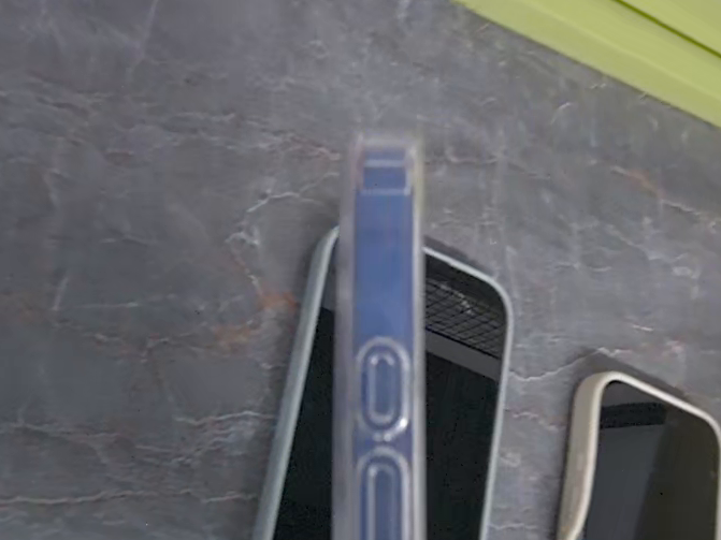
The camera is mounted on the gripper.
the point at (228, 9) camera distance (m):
0.236
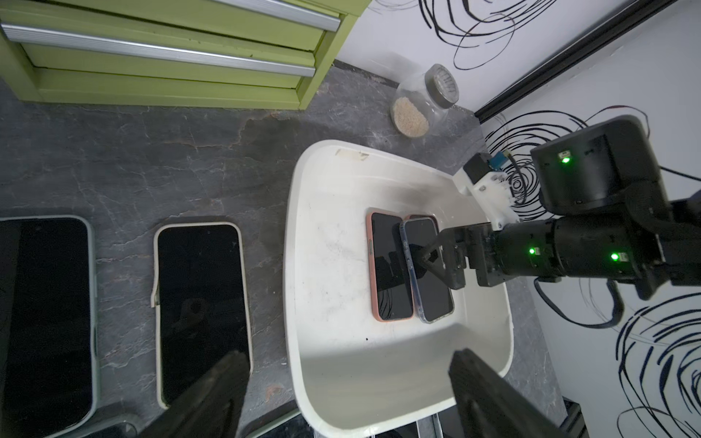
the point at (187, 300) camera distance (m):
0.227
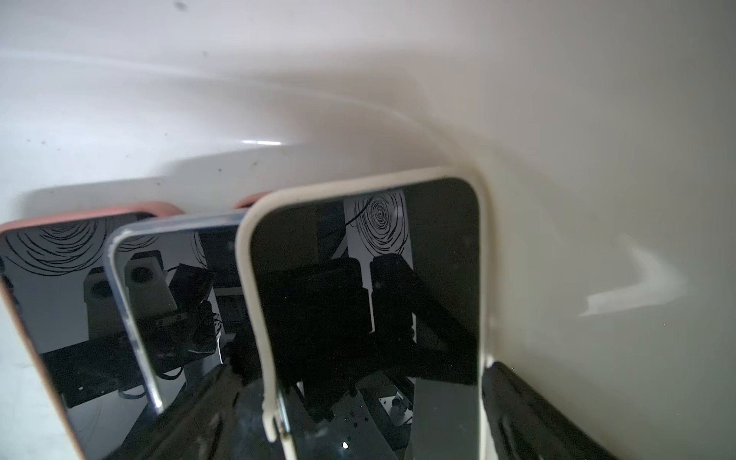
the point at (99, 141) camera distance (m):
0.090
